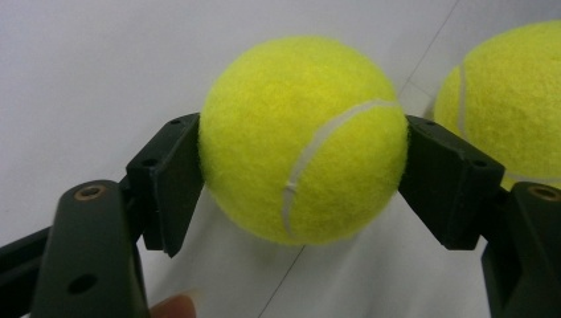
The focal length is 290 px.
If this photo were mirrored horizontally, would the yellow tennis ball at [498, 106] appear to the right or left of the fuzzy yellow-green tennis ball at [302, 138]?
left
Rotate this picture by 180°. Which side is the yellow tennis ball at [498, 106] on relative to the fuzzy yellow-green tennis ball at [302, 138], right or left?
left
